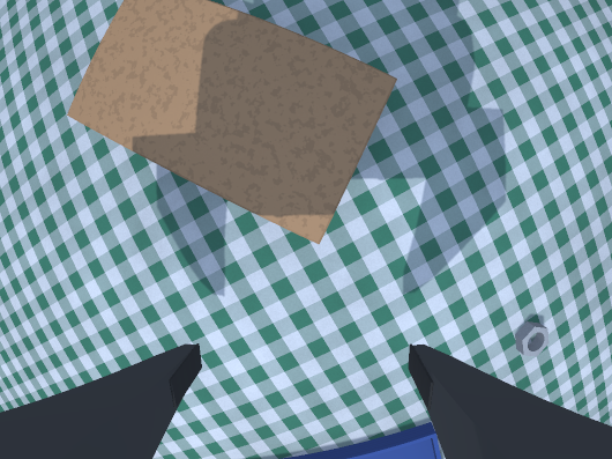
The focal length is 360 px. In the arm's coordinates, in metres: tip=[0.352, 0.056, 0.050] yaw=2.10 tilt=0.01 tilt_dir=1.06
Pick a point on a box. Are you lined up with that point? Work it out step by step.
Box: pixel (233, 104)
Going straight down, the gripper lands at: (306, 323)
Offset right in the picture ≈ -0.026 m
Offset up in the picture ≈ 0.095 m
Picture right, in the arm's axes = (cos(yaw), sin(yaw)) = (cos(2.10), sin(2.10)) = (-0.505, 0.863)
Picture up, in the arm's axes = (-sin(yaw), cos(yaw)) = (-0.863, -0.505)
Move = offset right * picture right + offset up * picture up = -0.026 * (-0.505, 0.863) + 0.095 * (-0.863, -0.505) = (-0.069, -0.070) m
New position = tip + move = (0.352, 0.056) + (-0.069, -0.070) = (0.283, -0.014) m
Length of the move = sqrt((-0.069)^2 + (-0.070)^2) = 0.098 m
Lined up (within 0.02 m)? 0.098 >= 0.02, so no
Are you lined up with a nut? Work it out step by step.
Nut: pixel (536, 342)
Going straight down, the gripper lands at: (306, 323)
Offset right in the picture ≈ 0.119 m
Offset up in the picture ≈ -0.020 m
Picture right, in the arm's axes = (cos(yaw), sin(yaw)) = (cos(2.10), sin(2.10)) = (-0.505, 0.863)
Picture up, in the arm's axes = (-sin(yaw), cos(yaw)) = (-0.863, -0.505)
Move = offset right * picture right + offset up * picture up = 0.119 * (-0.505, 0.863) + (-0.020) * (-0.863, -0.505) = (-0.043, 0.113) m
New position = tip + move = (0.352, 0.056) + (-0.043, 0.113) = (0.309, 0.169) m
Length of the move = sqrt((-0.043)^2 + 0.113^2) = 0.121 m
Lined up (within 0.02 m)? 0.121 >= 0.02, so no
